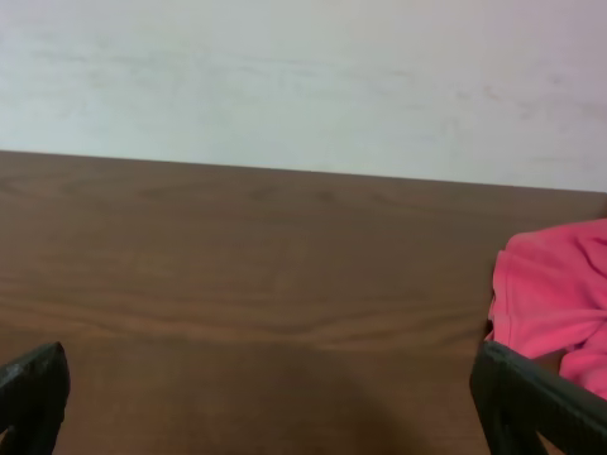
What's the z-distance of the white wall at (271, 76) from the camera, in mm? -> 549 mm.
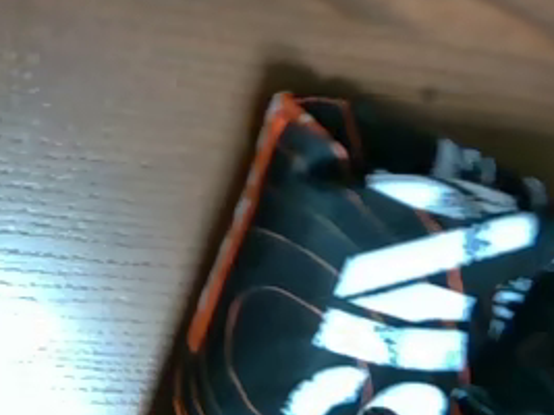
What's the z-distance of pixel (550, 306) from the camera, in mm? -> 216 mm.
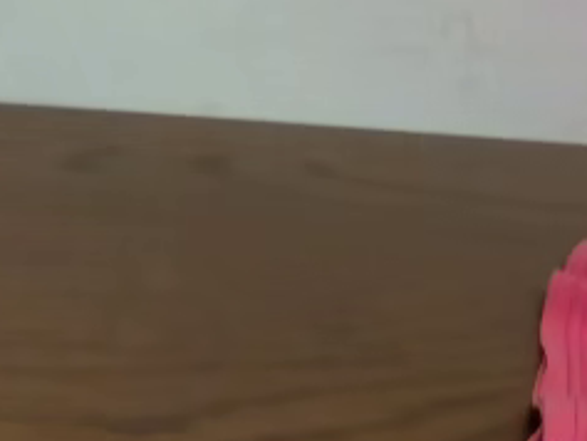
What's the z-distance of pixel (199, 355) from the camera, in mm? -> 378 mm.
